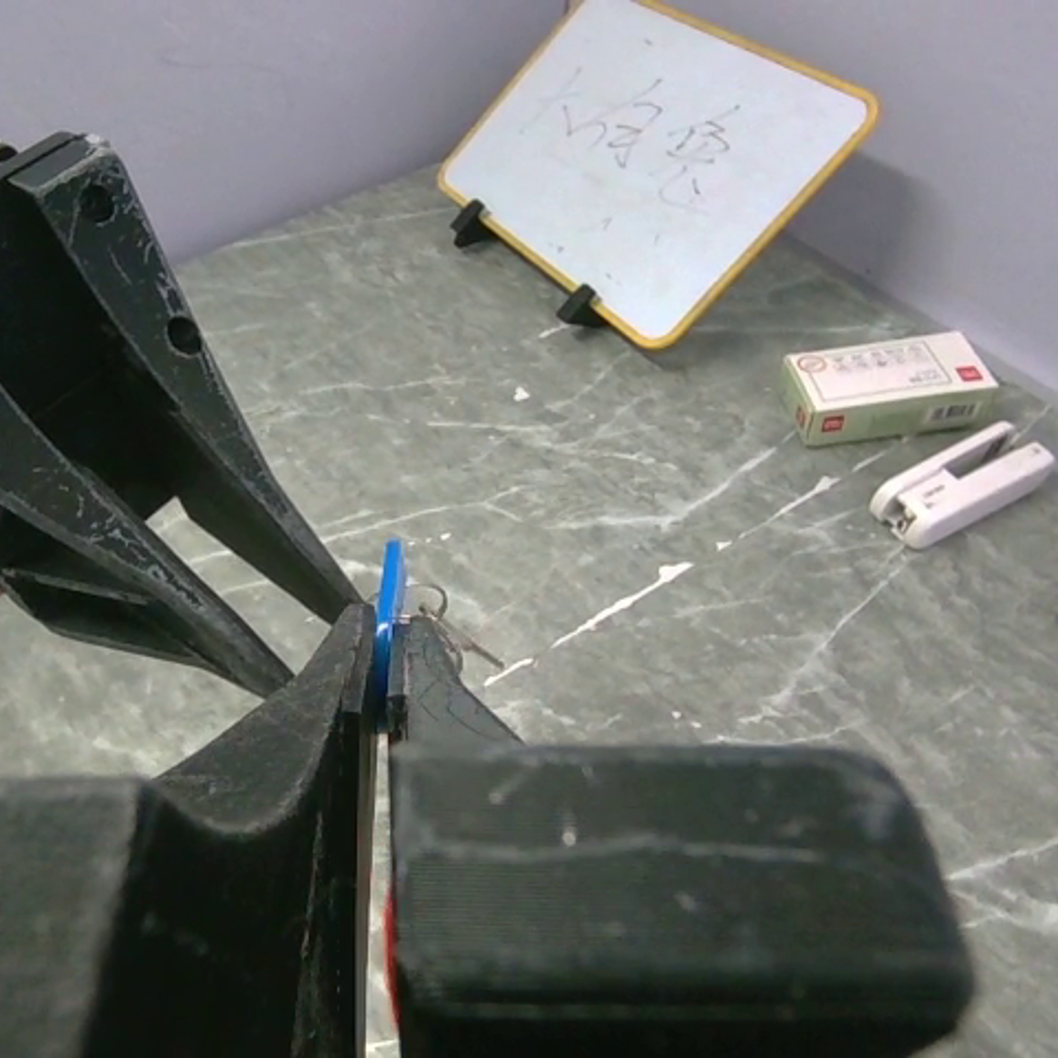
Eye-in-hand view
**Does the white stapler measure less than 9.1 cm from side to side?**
Yes

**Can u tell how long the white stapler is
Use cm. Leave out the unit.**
10.0

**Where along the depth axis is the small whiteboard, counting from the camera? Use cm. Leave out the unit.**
63.8

